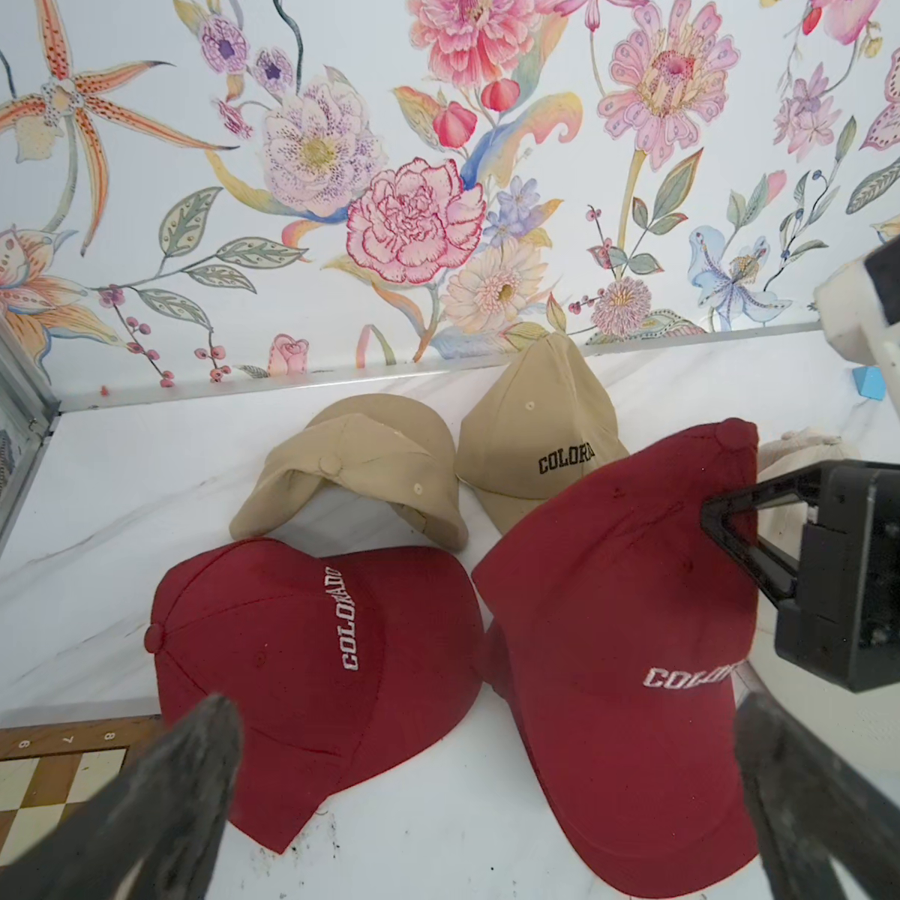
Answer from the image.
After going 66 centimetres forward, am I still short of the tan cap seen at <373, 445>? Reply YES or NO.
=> NO
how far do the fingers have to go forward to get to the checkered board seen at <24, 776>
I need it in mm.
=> Approximately 127 millimetres.
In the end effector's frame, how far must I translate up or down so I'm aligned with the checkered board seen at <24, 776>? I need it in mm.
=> You'd move 226 millimetres down.
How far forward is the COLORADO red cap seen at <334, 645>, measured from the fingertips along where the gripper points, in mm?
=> 180 millimetres along the approach axis.
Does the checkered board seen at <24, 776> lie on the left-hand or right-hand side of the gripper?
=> Left!
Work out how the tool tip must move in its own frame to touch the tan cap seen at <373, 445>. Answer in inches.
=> Shift 3.7 inches to the left, 4.0 inches down and 11.8 inches forward.
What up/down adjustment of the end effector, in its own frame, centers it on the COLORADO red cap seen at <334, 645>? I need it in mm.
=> Go 178 millimetres down.
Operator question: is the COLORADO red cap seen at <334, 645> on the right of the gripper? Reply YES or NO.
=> NO
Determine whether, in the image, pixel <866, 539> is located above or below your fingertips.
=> In the image, pixel <866, 539> is above the fingertips.
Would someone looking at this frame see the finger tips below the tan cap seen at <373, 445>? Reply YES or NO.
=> YES.
